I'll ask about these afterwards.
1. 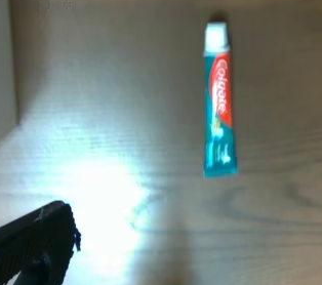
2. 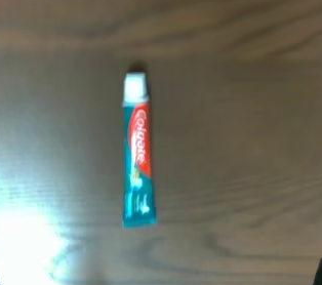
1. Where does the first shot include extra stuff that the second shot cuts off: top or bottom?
bottom
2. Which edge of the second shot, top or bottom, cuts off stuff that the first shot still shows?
bottom
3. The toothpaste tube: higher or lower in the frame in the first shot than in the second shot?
higher
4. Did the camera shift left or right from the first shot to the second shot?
right
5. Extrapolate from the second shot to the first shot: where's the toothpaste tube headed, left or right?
right
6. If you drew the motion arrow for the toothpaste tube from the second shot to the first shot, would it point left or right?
right
